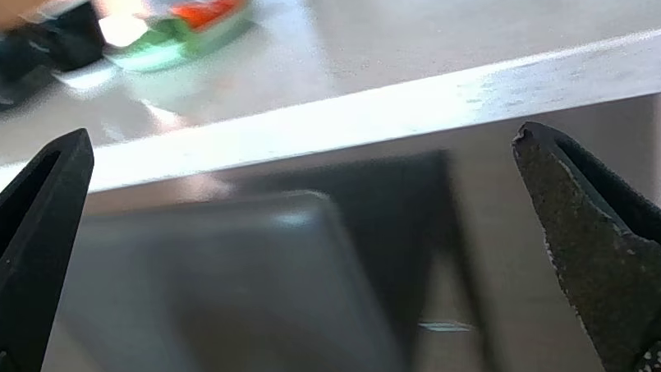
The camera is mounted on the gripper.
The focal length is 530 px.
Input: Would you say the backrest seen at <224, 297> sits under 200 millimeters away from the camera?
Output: no
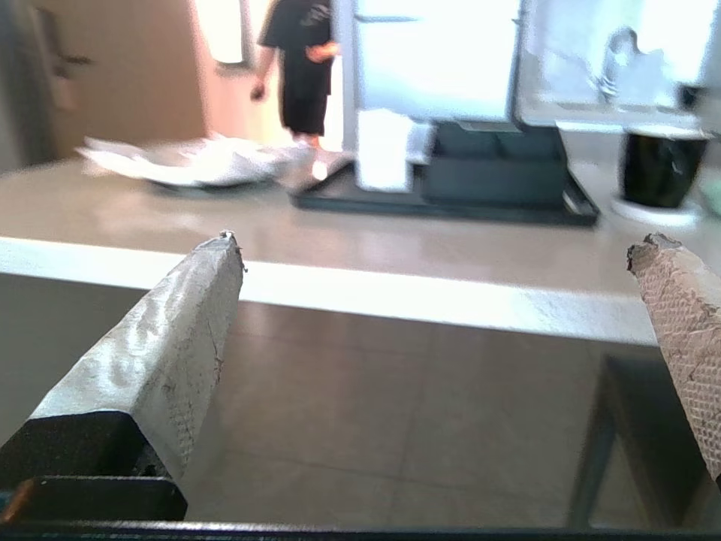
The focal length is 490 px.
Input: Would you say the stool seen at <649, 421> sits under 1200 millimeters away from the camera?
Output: yes
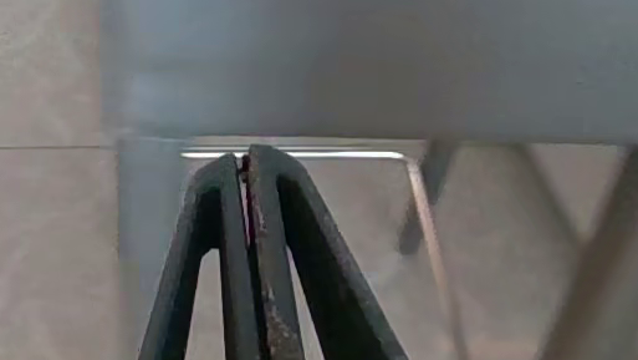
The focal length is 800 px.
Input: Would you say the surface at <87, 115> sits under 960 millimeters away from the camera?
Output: no
